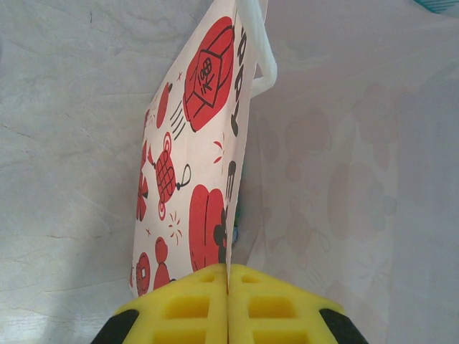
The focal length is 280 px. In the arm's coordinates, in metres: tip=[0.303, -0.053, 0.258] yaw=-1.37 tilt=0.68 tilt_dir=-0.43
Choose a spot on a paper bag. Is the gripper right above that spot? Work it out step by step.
Paper bag: at (196, 116)
Spot straight below the gripper: (189, 256)
Offset right in the image ≈ 0.003 m
Offset up in the image ≈ 0.066 m
Image right, in the arm's axes = (cos(yaw), sin(yaw)) = (cos(-1.37), sin(-1.37)) = (0.199, -0.980)
Image up, in the arm's axes = (-sin(yaw), cos(yaw)) = (0.980, 0.199)
Move = offset right · image right + offset up · image up = 0.003 · (0.199, -0.980) + 0.066 · (0.980, 0.199) = (0.065, 0.010) m
Goal = tip + move = (0.303, -0.053) + (0.065, 0.010) = (0.368, -0.043) m
Length of the move = √(0.065² + 0.010²) = 0.066 m
Lined up (within 0.02 m)? 0.066 ≥ 0.02, so no
